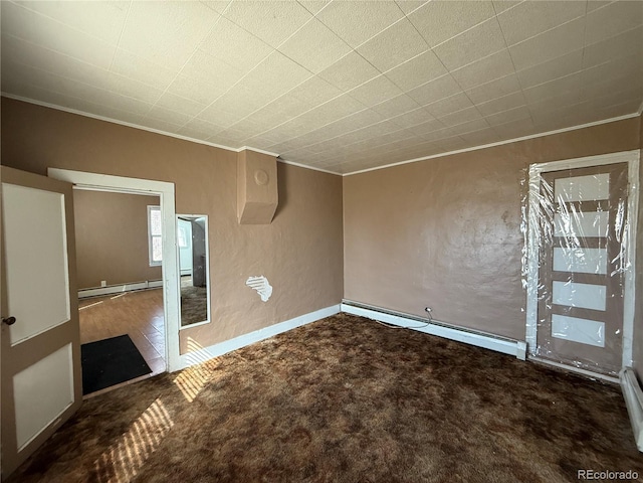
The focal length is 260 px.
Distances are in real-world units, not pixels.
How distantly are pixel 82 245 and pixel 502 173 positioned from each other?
814 cm

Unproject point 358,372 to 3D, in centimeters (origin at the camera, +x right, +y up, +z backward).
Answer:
(39, -140, -272)

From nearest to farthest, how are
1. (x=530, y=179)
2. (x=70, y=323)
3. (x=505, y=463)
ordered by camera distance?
1. (x=505, y=463)
2. (x=70, y=323)
3. (x=530, y=179)

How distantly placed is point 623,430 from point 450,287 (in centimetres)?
188

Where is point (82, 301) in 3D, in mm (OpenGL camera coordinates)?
(-5151, -1290, -5508)

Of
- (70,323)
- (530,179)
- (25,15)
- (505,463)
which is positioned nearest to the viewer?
(25,15)

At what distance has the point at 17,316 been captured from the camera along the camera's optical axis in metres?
1.67

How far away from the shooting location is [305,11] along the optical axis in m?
1.24

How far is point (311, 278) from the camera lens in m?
4.30

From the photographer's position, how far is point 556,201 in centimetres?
279

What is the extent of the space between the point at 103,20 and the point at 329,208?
355cm

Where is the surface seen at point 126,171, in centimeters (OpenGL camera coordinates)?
(-192, 69, -251)

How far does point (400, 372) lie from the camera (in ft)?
8.88

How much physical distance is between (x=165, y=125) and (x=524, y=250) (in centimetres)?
417

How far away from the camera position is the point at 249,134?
9.18ft

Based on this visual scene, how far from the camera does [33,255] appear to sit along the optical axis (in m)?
1.80

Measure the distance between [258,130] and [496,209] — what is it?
9.78 feet

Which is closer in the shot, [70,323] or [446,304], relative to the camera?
[70,323]

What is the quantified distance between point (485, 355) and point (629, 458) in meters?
1.37

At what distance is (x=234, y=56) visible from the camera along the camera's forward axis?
5.10 ft

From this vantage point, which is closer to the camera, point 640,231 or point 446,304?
point 640,231

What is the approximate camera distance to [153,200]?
6746 millimetres

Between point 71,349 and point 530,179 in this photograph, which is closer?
point 71,349
